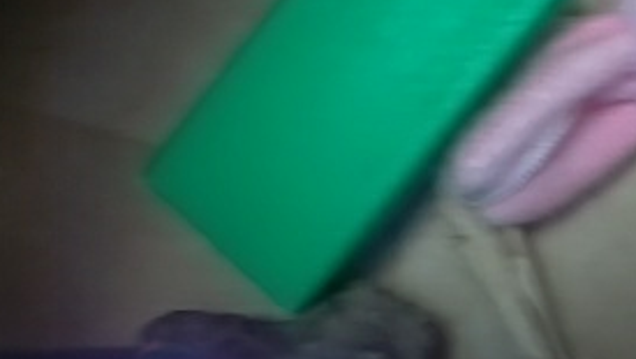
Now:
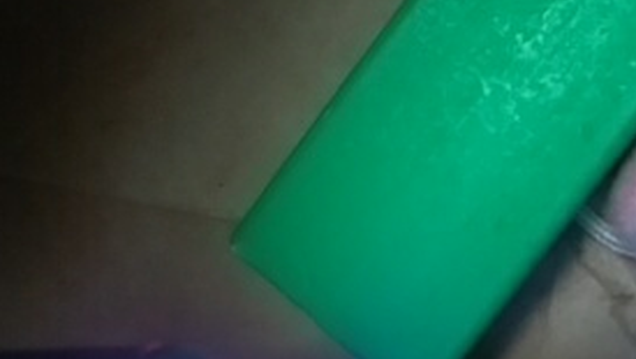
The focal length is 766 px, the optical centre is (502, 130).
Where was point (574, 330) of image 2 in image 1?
[419, 262]
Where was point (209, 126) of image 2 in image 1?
[125, 62]
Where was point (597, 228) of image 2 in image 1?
[443, 180]
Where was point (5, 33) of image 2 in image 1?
out of view
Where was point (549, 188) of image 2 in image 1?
[394, 141]
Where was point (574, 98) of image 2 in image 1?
[421, 70]
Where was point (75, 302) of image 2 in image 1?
out of view
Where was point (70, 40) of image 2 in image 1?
out of view
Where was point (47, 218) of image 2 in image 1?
out of view
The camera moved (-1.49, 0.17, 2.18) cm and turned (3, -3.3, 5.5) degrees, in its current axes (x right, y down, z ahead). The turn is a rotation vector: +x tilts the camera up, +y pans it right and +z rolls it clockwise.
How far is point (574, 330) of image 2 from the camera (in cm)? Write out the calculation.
Match in image 1: (419, 262)
Lens distortion: small
With the camera's turn undone = (419, 262) rotated by (-3, 3.3, -5.5) degrees = (478, 308)
Shift in x = 478 − 574 = -96 px
Pixels from centre = 478 − 502 = -24 px
Depth = (focal length × move right − pixels from centre × move ahead) ÷ shift = (766 × (-1.49) − (-24) × 2.18) ÷ (-96) = (-1141.34 − (-52.32)) ÷ (-96) = -1089.02 ÷ (-96) = 11.3 cm
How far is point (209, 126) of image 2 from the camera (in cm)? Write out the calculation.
Match in image 1: (125, 62)
Lens distortion: too large to triangulate
Depth by eye ≈ 11.6 cm
